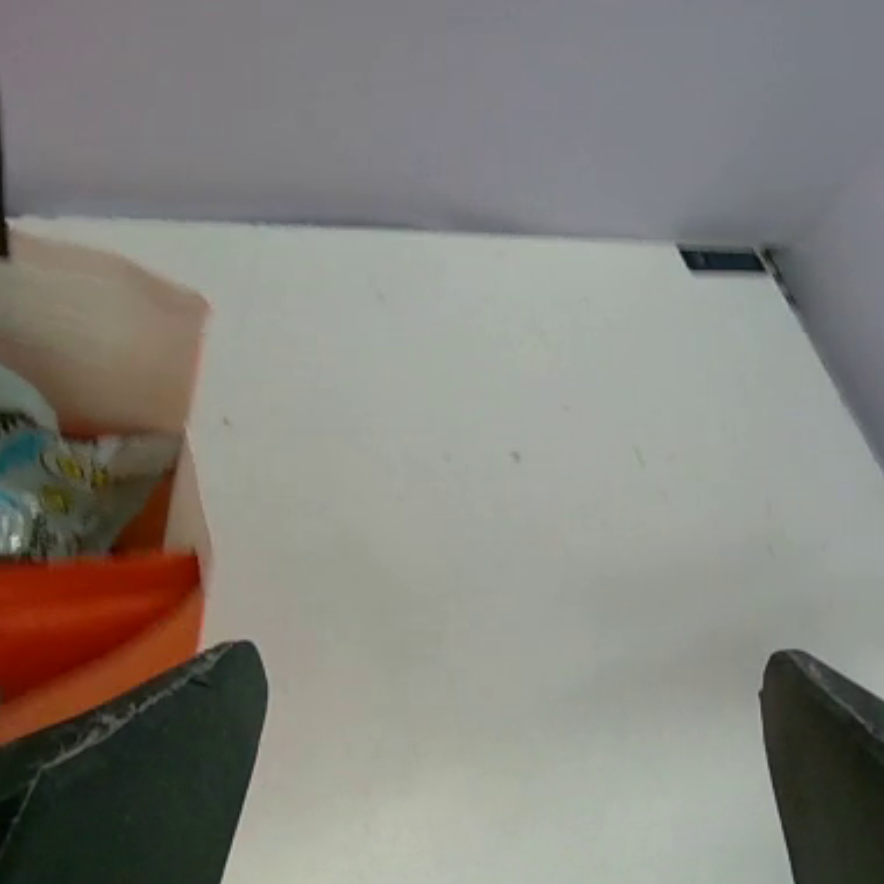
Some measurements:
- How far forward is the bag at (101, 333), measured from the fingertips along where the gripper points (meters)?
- That'd be 0.175 meters.
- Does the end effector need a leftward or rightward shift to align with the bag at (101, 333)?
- Left, that's it.
